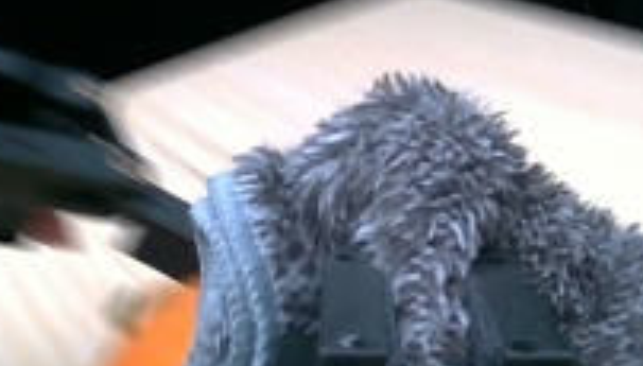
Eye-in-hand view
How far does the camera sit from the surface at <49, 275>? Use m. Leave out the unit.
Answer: 0.370
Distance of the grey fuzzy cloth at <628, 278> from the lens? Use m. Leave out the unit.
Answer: 0.094
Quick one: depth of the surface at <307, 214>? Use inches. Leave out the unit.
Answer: 3.7
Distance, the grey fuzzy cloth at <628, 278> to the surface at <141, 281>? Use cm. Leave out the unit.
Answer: 29.6
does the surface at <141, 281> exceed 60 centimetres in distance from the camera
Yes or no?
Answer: No
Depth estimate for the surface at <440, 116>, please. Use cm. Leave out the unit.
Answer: 10.7
